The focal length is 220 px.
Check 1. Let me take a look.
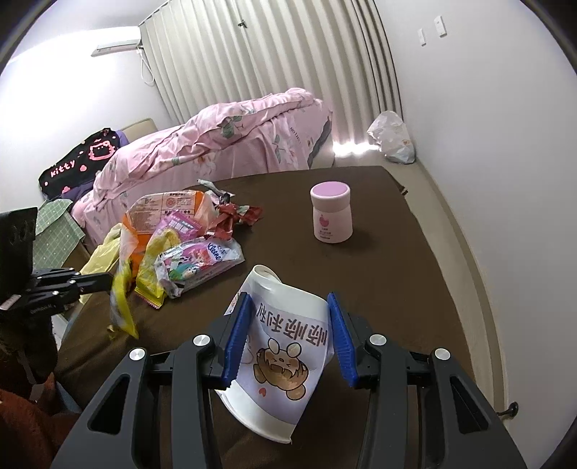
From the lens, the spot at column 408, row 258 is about twenty-four centimetres away.
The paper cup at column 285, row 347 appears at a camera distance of ten centimetres.
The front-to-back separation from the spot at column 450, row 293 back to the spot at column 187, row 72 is one hundred seventy centimetres.
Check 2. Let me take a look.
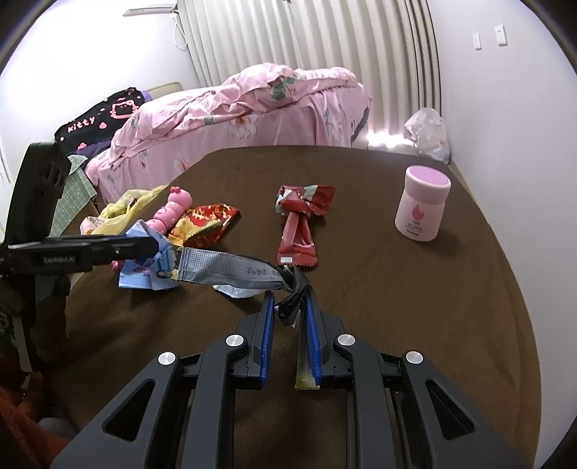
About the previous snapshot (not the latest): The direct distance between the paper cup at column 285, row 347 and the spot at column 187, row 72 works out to three hundred one centimetres.
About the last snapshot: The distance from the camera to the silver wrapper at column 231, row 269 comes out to twelve centimetres.
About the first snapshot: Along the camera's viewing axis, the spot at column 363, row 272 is twenty-four centimetres out.
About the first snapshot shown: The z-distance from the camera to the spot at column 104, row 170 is eighty centimetres.
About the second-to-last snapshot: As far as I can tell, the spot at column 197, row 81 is one hundred ninety-five centimetres from the camera.
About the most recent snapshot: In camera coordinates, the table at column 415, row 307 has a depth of fifteen centimetres.
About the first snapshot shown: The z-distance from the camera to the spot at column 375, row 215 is thirty-two centimetres.
